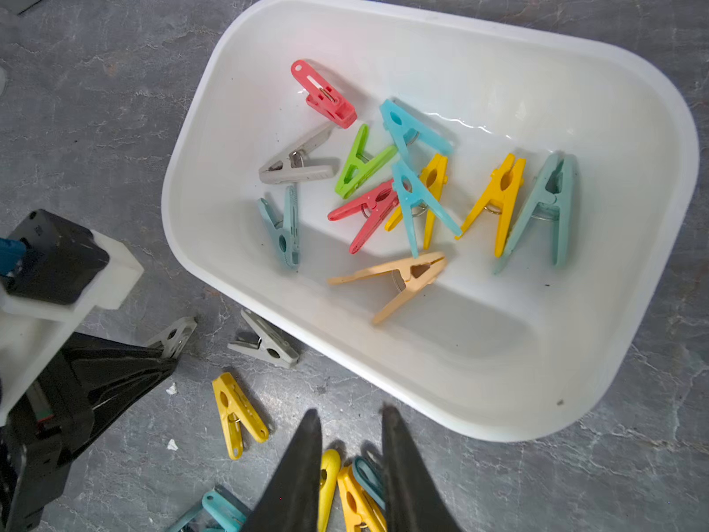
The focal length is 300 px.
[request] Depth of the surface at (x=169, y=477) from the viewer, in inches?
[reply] approximately 9.5 in
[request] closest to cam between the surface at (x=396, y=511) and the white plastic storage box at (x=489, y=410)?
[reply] the surface at (x=396, y=511)
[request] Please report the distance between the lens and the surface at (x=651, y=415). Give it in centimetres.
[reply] approximately 16.5 cm
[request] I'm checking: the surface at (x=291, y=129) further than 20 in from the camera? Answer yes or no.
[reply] no
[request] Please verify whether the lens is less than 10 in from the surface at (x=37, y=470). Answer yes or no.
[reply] yes
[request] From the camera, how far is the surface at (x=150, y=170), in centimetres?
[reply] approximately 27.4 cm
